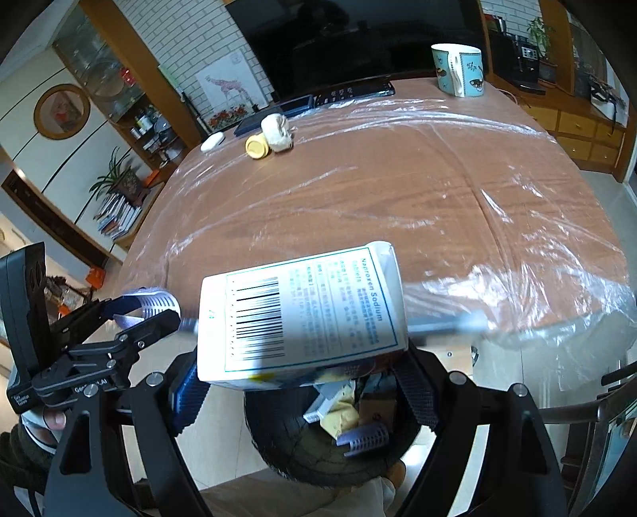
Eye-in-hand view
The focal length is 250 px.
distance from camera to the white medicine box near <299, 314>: 8.7 cm.
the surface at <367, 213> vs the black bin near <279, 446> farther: The black bin near <279, 446>.
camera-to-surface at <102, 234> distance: 131.1 cm.
